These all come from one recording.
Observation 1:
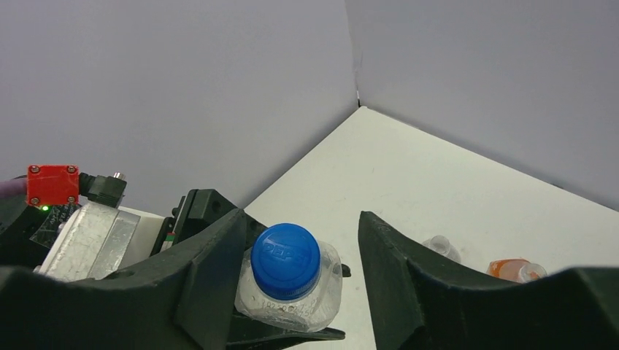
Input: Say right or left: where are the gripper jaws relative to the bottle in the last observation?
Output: left
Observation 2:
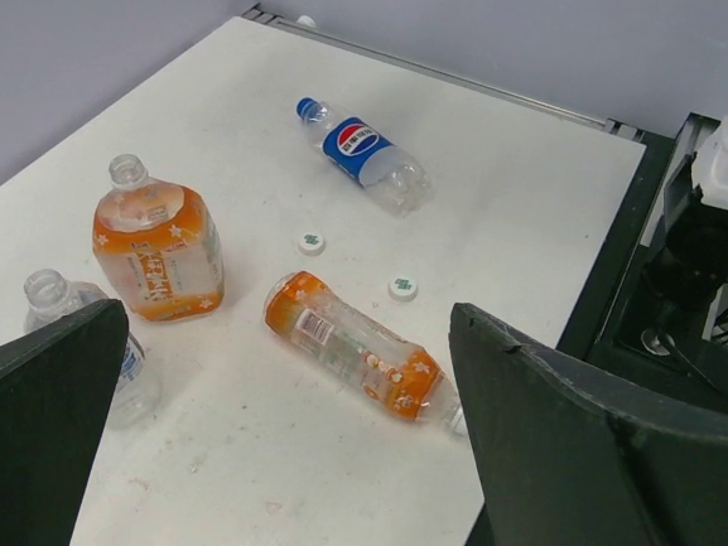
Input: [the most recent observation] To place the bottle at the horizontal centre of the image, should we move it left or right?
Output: right
